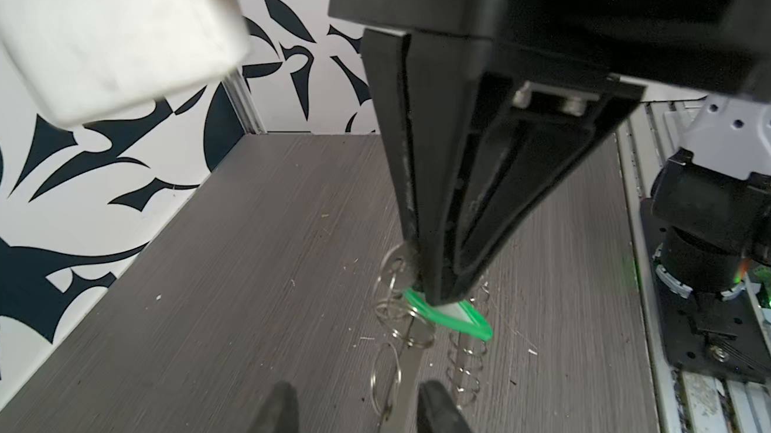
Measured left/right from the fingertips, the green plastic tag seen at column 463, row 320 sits 0.039 m right.
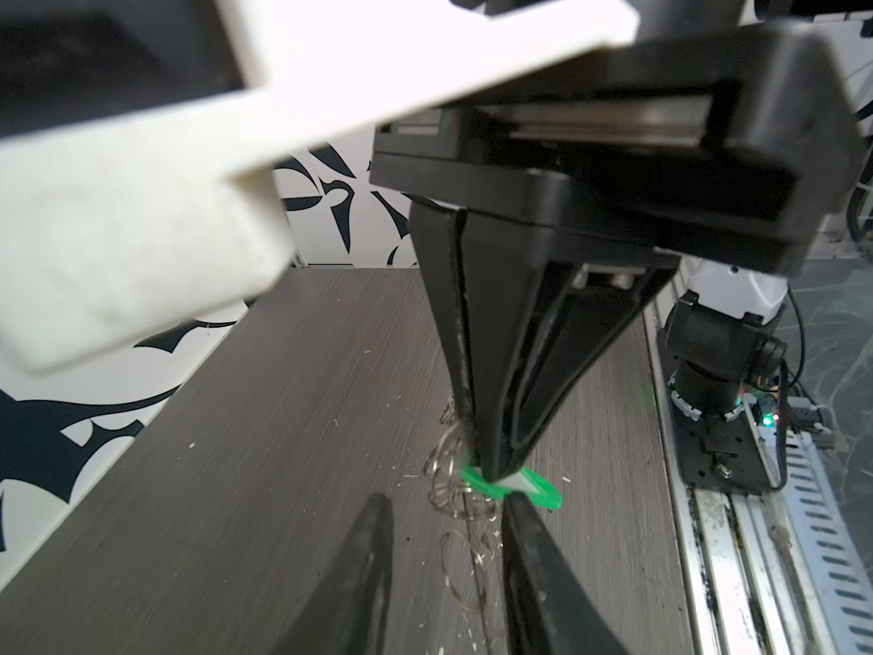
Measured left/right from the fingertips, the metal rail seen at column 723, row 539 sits 0.253 m right.
